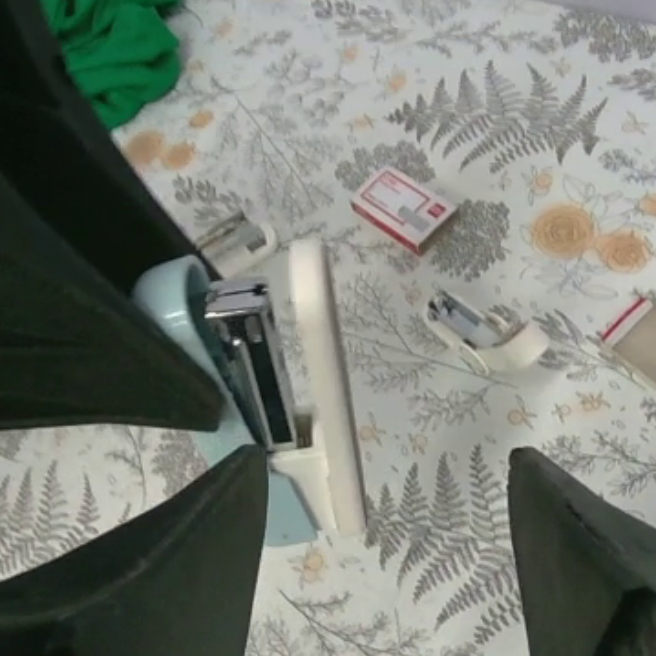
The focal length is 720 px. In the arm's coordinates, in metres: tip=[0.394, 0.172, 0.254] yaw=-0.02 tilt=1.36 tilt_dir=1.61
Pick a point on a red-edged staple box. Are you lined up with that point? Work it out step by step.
Red-edged staple box: pixel (397, 203)
Going straight down, the gripper lands at: (525, 626)
Error right in the image ≈ -0.059 m
Error up in the image ≈ 0.269 m
Image right, in the arm's axes = (cos(yaw), sin(yaw)) = (cos(-0.02), sin(-0.02)) = (1.000, -0.020)
Image up, in the arm's axes = (-sin(yaw), cos(yaw)) = (0.020, 1.000)
Move = error right × image right + error up × image up = -0.059 × (1.000, -0.020) + 0.269 × (0.020, 1.000) = (-0.054, 0.270) m
Goal = tip + move = (0.394, 0.172) + (-0.054, 0.270) = (0.340, 0.442) m
Length of the move = √((-0.054)² + 0.270²) = 0.275 m
Lined up (within 0.02 m)? 0.275 ≥ 0.02, so no
